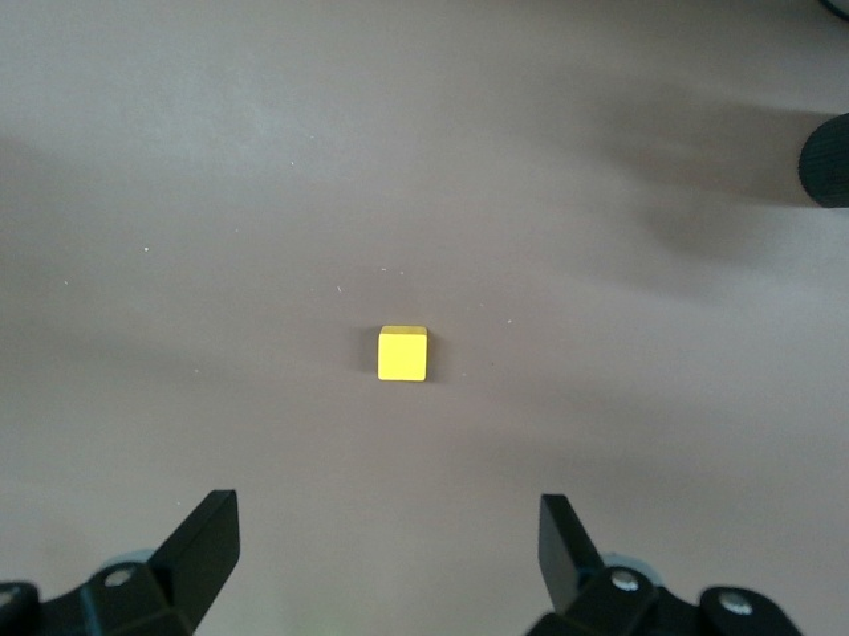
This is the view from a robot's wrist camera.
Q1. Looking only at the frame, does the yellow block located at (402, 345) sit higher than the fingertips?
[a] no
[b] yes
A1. b

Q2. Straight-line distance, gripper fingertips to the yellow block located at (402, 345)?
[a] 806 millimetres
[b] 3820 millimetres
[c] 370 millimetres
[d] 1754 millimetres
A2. c

